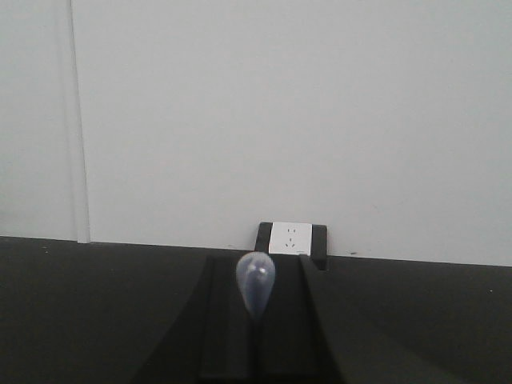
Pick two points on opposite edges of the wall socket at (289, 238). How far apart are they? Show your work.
Actual size ≈ 8.6 cm
Opposite edges: (270, 238), (310, 239)
Apparent size = √((310 − 270)² + (239 − 238)²) = 40 px
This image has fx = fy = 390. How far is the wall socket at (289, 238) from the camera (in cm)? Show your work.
Depth = focal length × actual size ÷ apparent size = 390 × 8.6 ÷ 40 = 83.8 cm
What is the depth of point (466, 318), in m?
0.594
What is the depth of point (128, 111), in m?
0.896
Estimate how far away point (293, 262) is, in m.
0.117
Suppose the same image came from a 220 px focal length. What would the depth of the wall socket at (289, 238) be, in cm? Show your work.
Depth = focal length × actual size ÷ apparent size = 220 × 8.6 ÷ 40 = 47.3 cm
